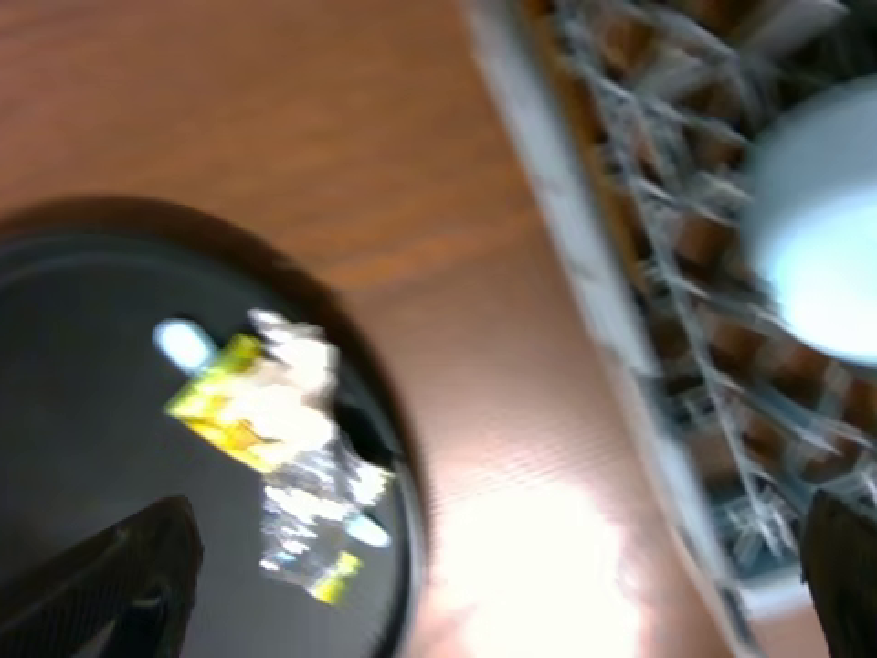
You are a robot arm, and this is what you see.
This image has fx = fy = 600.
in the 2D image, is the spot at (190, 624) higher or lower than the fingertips In the 2D image, the spot at (190, 624) appears lower than the fingertips.
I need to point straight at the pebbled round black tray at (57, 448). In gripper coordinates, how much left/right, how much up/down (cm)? Move the gripper 27.0 cm to the left and 14.4 cm down.
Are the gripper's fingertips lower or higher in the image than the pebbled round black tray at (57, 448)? The gripper's fingertips are lower in the image.
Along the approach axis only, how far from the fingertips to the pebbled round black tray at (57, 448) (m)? It's 0.219 m.
